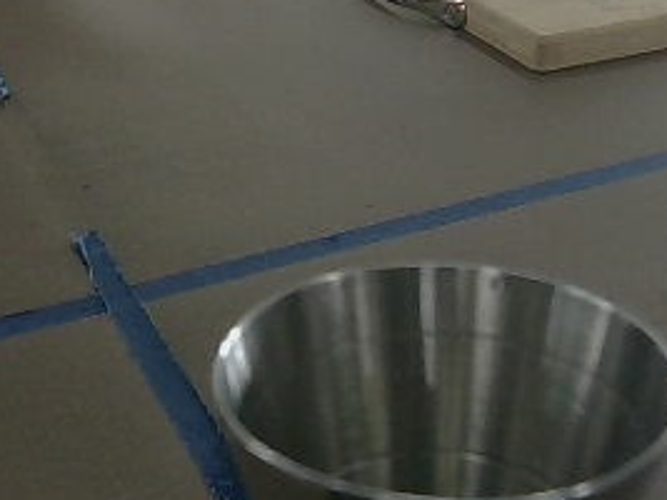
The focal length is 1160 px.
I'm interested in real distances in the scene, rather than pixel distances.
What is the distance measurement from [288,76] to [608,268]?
0.184m

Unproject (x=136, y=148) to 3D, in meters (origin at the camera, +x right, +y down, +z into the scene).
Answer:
(-0.074, -0.038, 0.432)

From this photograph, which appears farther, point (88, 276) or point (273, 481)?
point (88, 276)

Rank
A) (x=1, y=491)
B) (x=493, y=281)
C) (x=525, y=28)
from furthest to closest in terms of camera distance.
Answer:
(x=525, y=28)
(x=1, y=491)
(x=493, y=281)

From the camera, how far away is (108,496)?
10.97 inches

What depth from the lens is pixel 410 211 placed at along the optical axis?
39.5 cm

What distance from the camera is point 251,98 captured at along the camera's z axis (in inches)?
18.61

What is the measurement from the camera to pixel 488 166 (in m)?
0.422

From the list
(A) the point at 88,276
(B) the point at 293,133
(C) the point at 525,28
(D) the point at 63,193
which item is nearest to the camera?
(A) the point at 88,276

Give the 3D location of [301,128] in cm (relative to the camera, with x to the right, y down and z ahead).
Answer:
(-1.3, -4.7, 44.8)

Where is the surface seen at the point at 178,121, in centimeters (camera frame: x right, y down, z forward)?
(-6.1, -5.1, 45.4)

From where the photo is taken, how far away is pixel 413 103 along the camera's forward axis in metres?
0.469

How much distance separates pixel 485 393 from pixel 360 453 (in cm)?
2.1

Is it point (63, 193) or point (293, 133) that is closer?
point (63, 193)

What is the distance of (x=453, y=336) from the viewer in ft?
0.599

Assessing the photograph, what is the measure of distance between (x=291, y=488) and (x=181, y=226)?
0.241 m

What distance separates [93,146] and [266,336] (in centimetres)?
27.8

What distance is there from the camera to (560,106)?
0.467 m

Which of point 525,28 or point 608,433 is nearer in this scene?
point 608,433

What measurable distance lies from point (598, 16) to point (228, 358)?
38.7 centimetres

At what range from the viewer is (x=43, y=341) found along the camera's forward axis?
1.083ft

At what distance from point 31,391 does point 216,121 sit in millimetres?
170

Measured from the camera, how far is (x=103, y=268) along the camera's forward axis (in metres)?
0.363
